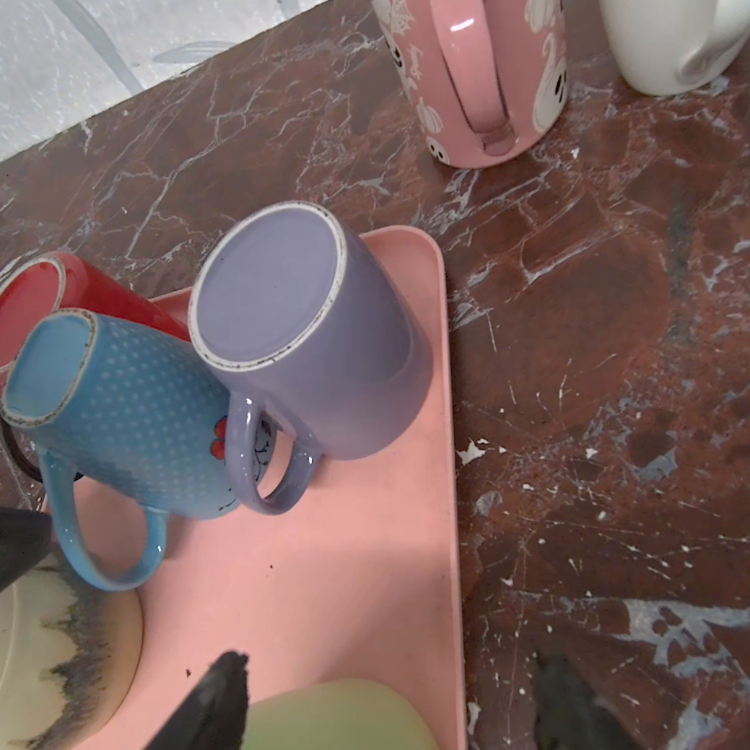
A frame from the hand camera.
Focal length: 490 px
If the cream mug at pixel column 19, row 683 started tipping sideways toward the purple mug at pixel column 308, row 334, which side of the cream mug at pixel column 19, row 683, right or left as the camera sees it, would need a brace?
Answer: Right
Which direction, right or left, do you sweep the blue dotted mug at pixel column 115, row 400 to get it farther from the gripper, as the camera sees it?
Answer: Left
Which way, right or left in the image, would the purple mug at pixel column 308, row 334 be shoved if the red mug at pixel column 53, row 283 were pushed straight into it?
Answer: Right
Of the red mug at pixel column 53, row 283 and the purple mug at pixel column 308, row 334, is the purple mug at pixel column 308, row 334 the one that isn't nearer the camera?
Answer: No
